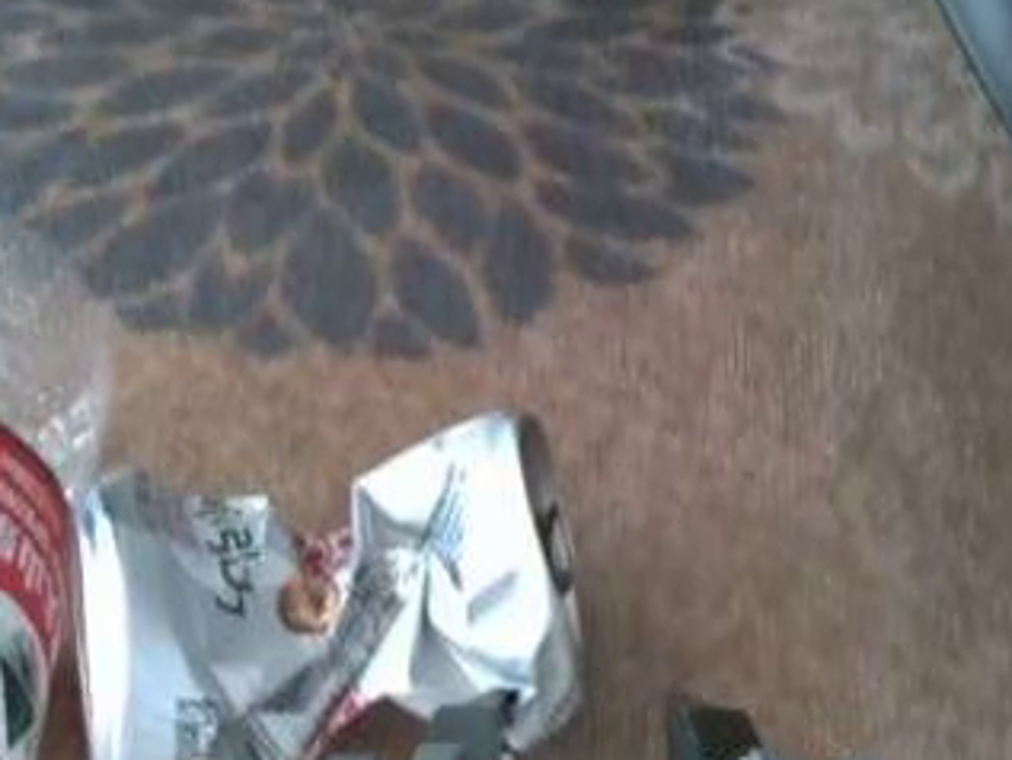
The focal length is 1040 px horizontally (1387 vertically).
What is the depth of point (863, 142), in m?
0.438
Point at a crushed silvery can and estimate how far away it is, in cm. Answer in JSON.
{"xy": [244, 640], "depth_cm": 22.7}
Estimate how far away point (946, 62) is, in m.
0.490
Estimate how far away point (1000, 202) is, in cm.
41.4
